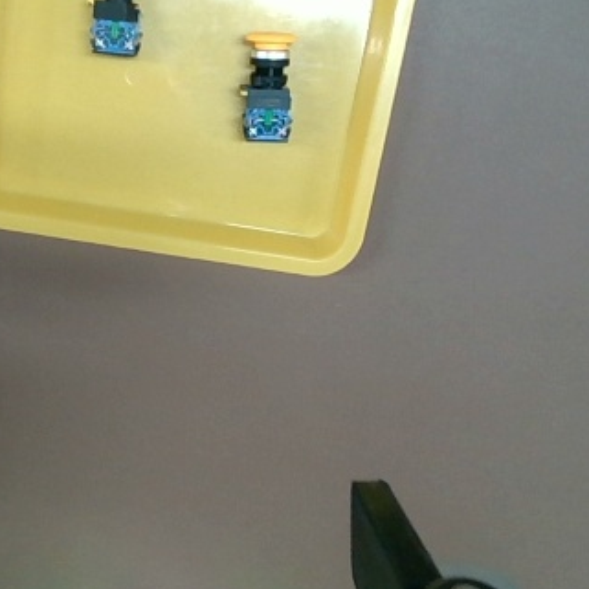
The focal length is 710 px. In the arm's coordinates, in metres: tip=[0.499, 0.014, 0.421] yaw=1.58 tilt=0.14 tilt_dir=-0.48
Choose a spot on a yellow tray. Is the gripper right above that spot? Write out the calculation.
Yellow tray: at (72, 142)
Where the gripper would land: (205, 184)
Offset right in the image ≈ -0.107 m
Offset up in the image ≈ 0.035 m
Image right, in the arm's axes = (cos(yaw), sin(yaw)) = (cos(1.58), sin(1.58)) = (-0.009, 1.000)
Image up, in the arm's axes = (-sin(yaw), cos(yaw)) = (-1.000, -0.009)
Move = offset right × image right + offset up × image up = -0.107 × (-0.009, 1.000) + 0.035 × (-1.000, -0.009) = (-0.034, -0.107) m
New position = tip + move = (0.499, 0.014) + (-0.034, -0.107) = (0.465, -0.093) m
Distance to move = √((-0.034)² + (-0.107)²) = 0.112 m
Lined up (within 0.02 m)? 0.112 ≥ 0.02, so no
